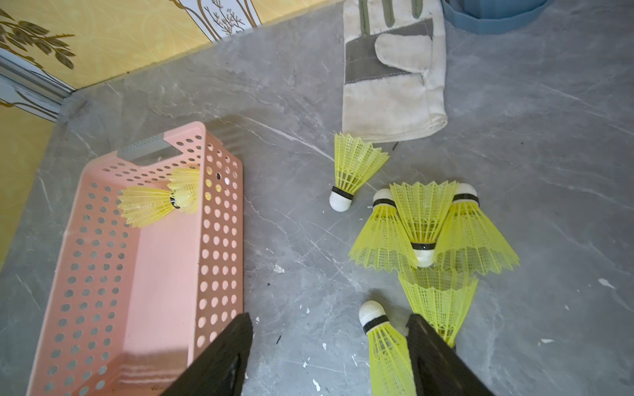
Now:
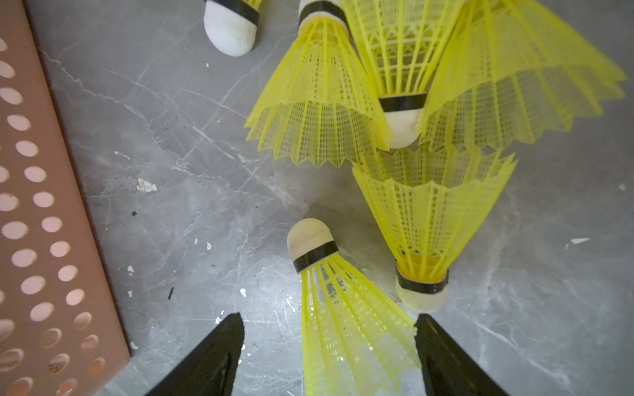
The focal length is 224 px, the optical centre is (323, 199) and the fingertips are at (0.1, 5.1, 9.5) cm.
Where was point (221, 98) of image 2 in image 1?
[327, 228]
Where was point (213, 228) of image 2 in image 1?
[312, 300]
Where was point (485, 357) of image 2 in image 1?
out of view
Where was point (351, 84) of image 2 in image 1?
[398, 236]
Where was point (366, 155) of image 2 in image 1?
[405, 268]
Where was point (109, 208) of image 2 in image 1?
[255, 279]
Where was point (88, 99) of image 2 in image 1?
[259, 221]
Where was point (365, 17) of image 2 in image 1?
[403, 208]
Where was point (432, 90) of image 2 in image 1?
[438, 242]
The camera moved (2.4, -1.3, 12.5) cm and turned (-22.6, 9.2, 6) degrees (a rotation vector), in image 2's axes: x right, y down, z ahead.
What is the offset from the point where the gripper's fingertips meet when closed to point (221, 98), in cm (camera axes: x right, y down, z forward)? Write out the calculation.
Match in image 1: (327, 228)
Lens distortion: small
Without the rotation = (327, 228) rotated by (22.6, -9.2, -6) degrees = (288, 139)
Disparity in x = 288 - 221 = 67 px
Pixels from centre = 288 - 323 = -35 px
Depth = (focal length * move right - pixels from centre * move ahead) / disparity = (224 * 2.4 - (-35) * 12.5) / 67 = (537.6 - (-437.5)) / 67 = 975.1 / 67 = 14.6 cm
Right of the camera ~ -6.7 cm
Down from the camera ~ -6.2 cm
From the fingertips = (right, down, depth) - fingertips = (-6.7, -6.2, 14.6) - (0.1, 5.1, 9.5) = (-6.8, -11.3, 5.1) cm
Between the fingers? no
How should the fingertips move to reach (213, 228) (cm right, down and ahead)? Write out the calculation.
Match in image 1: (312, 300)
Lens distortion: small
Without the rotation = (312, 300) rotated by (22.6, -9.2, -6) degrees = (283, 209)
Disparity in x = 283 - 213 = 70 px
Pixels from centre = 283 - 323 = -40 px
Depth = (focal length * move right - pixels from centre * move ahead) / disparity = (224 * 2.4 - (-40) * 12.5) / 70 = (537.6 - (-500)) / 70 = 1037.6 / 70 = 14.8 cm
Right of the camera ~ -7.4 cm
Down from the camera ~ 1.8 cm
From the fingertips = (right, down, depth) - fingertips = (-7.4, 1.8, 14.8) - (0.1, 5.1, 9.5) = (-7.5, -3.3, 5.3) cm
Between the fingers? no
